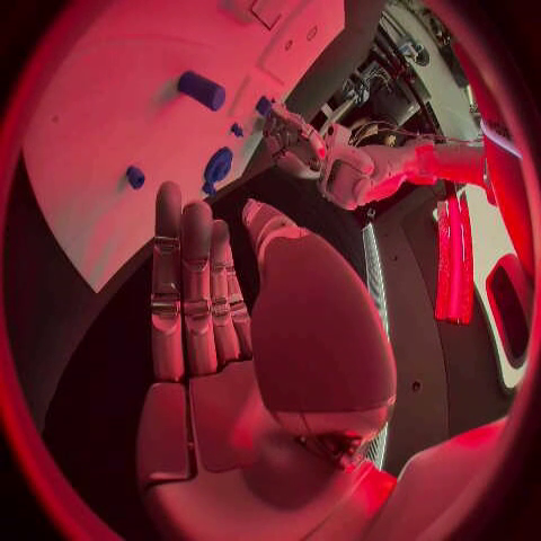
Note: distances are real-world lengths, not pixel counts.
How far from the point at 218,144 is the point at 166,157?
9.9 cm

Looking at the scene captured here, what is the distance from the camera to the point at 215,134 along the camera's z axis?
17.7 cm

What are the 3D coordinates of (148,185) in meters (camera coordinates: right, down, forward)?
(-0.132, -0.075, 0.130)

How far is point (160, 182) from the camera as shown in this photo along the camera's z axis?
0.147m

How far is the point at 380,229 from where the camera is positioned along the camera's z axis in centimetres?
218.5

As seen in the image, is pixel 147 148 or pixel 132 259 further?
pixel 132 259

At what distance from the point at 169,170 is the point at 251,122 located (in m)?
0.166

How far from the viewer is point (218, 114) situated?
0.147 meters

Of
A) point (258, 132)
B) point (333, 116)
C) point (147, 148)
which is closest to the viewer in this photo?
point (147, 148)

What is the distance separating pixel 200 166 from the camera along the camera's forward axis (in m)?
0.202

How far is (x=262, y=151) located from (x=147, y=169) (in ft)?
1.202

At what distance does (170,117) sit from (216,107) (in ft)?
0.197

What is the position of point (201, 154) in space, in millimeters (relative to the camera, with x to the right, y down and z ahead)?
(-94, -132, 184)

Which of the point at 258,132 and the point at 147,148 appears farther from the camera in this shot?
the point at 258,132

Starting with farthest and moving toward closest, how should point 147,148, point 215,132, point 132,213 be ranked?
point 215,132 → point 132,213 → point 147,148

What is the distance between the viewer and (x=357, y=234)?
89.08 inches

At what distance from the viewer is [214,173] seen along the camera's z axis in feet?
0.774

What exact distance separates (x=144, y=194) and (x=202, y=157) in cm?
9.6

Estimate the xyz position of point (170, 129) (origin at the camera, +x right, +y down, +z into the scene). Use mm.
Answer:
(-94, -110, 107)

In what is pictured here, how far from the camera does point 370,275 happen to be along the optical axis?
198.9 cm

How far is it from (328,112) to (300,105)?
1.271m

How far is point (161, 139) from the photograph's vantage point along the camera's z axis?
10.6cm
